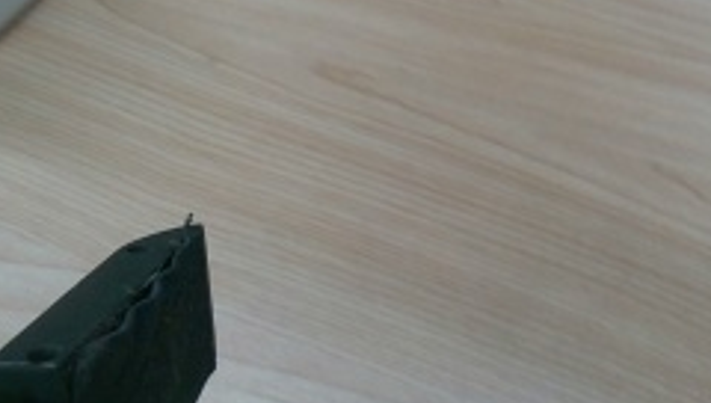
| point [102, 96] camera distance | 21.9cm. |
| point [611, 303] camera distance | 17.4cm. |
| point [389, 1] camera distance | 24.3cm. |
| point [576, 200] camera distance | 19.2cm. |
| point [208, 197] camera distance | 19.7cm. |
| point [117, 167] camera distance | 20.3cm. |
